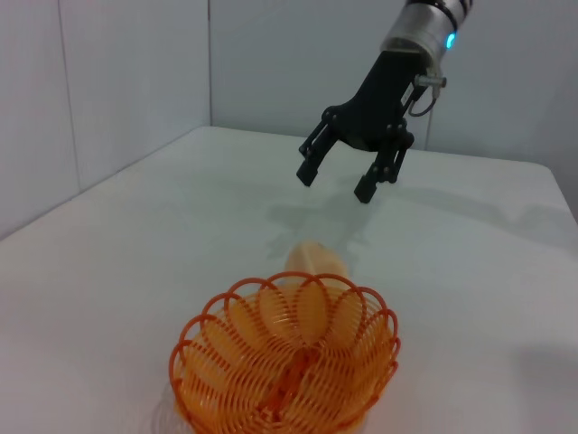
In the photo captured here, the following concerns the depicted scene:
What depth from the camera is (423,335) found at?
1.465 feet

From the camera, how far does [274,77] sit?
2.966ft

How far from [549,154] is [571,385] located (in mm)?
557

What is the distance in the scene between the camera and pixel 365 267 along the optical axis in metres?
0.545

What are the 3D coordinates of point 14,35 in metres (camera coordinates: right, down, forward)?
(-0.249, -0.171, 0.516)

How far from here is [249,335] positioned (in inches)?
15.69

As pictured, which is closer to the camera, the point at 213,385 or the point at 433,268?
the point at 213,385

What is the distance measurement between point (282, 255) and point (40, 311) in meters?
0.226

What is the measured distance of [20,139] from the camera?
1.795 feet

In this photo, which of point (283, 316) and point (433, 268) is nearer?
point (283, 316)

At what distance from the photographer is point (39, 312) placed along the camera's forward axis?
44.5cm

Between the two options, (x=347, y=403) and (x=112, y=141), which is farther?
(x=112, y=141)

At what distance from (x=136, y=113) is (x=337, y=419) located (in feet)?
1.753

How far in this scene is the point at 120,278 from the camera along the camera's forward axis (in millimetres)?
498

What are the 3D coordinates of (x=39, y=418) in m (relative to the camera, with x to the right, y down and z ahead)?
(-0.151, 0.123, 0.344)

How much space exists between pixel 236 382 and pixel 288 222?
11.26 inches

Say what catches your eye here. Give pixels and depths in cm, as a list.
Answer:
- pastry (316, 260): 48.9 cm
- basket (287, 363): 38.2 cm

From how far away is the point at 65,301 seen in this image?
0.460 m
